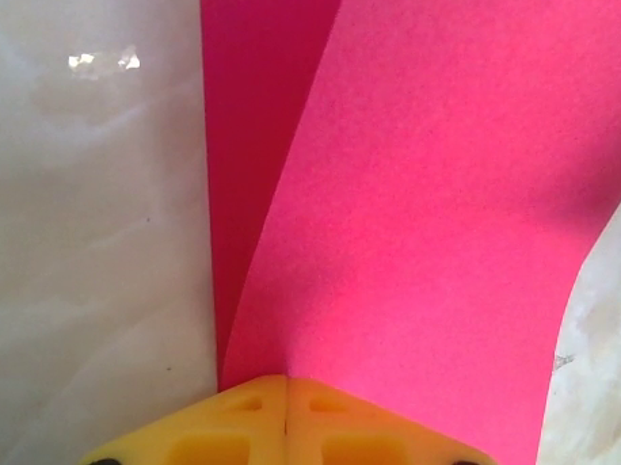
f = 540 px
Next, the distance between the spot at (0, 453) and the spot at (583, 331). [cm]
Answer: approximately 14.4 cm
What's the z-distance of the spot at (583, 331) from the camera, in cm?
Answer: approximately 15.3 cm
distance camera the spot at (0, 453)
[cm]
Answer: approximately 7.0 cm
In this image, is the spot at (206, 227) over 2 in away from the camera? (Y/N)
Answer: Y
